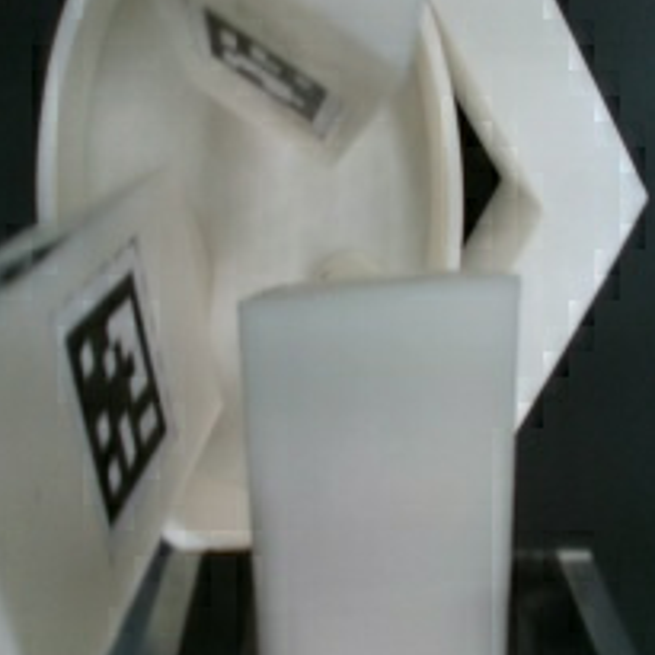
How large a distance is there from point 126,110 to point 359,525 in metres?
0.103

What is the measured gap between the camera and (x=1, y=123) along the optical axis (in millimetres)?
146

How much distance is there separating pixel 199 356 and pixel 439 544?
7.4cm

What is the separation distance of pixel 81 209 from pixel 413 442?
0.101 meters

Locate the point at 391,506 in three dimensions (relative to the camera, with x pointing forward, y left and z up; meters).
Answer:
(0.068, -0.009, -0.014)

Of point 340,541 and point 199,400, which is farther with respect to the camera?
point 199,400

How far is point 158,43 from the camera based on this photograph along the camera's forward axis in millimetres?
137

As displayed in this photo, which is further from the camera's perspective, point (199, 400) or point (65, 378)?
point (199, 400)

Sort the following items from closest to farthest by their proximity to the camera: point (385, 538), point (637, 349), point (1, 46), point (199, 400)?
point (385, 538) < point (199, 400) < point (1, 46) < point (637, 349)

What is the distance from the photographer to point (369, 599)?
71 millimetres

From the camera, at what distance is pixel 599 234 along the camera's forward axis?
0.129 meters

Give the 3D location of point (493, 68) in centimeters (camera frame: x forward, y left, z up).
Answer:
(12.0, -4.0, 3.5)

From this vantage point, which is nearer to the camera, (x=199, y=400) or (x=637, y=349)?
(x=199, y=400)

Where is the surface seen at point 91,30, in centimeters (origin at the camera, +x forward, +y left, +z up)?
(12.3, 5.7, 4.0)

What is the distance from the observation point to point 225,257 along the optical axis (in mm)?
147

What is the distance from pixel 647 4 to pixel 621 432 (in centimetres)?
7.9

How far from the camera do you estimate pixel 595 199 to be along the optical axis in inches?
5.00

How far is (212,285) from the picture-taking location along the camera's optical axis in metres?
0.148

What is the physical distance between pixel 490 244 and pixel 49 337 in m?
0.110

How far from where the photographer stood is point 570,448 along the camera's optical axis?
0.564 feet

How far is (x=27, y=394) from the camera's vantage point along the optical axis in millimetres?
79

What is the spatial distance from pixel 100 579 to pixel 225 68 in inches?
2.19

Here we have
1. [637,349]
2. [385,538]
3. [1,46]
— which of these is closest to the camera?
[385,538]
